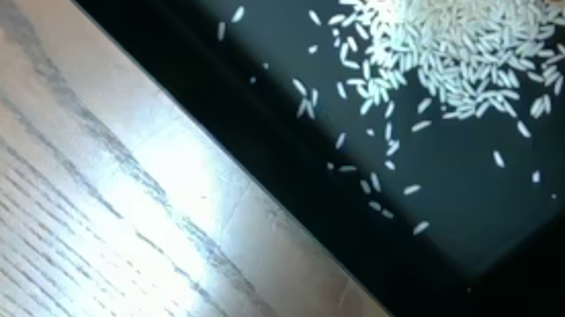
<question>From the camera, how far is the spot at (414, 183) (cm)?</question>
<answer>23.9</answer>
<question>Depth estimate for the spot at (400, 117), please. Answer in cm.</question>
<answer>23.4</answer>
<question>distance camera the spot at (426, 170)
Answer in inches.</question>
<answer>9.4</answer>
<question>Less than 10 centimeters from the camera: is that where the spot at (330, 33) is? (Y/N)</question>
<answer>N.</answer>
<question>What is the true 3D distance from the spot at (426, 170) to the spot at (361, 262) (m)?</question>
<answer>0.042</answer>
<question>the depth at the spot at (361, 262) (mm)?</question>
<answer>226</answer>
